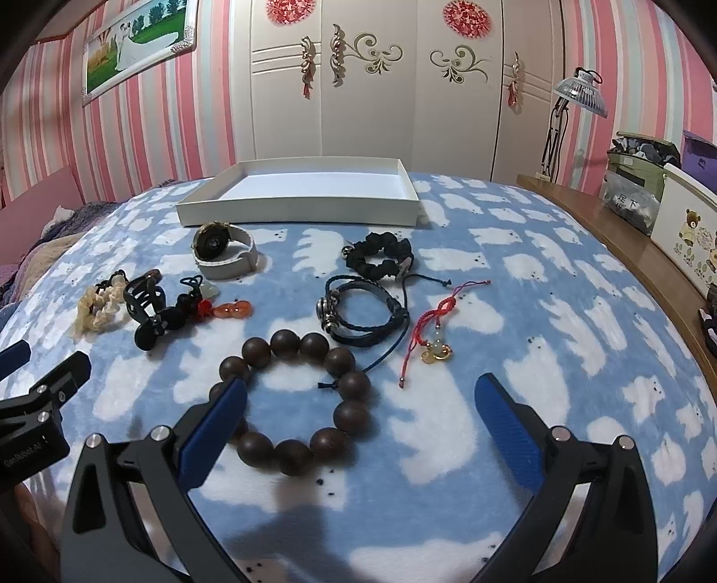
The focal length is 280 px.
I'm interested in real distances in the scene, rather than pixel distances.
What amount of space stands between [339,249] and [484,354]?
0.569 feet

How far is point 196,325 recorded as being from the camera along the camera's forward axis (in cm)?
19.0

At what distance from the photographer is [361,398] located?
144 millimetres

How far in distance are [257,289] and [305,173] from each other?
36.0 centimetres

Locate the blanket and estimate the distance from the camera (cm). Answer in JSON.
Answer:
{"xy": [560, 292], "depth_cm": 23.3}

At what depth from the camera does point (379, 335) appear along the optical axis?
0.183 meters

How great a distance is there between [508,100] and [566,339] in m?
1.268

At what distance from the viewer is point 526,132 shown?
98.1 cm

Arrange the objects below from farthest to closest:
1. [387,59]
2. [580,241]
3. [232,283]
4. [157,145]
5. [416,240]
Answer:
1. [157,145]
2. [387,59]
3. [580,241]
4. [416,240]
5. [232,283]

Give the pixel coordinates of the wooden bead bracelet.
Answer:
(296, 395)

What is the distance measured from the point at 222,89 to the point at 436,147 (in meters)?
1.433

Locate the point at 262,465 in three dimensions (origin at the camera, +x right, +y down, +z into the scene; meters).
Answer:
(-0.049, 0.086, 0.113)

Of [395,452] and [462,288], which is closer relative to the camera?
[395,452]

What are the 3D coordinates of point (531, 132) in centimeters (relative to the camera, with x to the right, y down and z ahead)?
(83.5, -78.6, 97.7)

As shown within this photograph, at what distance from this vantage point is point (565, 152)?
3.198 feet

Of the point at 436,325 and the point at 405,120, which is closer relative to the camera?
the point at 436,325

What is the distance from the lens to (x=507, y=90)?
859 mm

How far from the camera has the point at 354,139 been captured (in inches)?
42.04

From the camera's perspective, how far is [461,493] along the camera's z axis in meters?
0.105
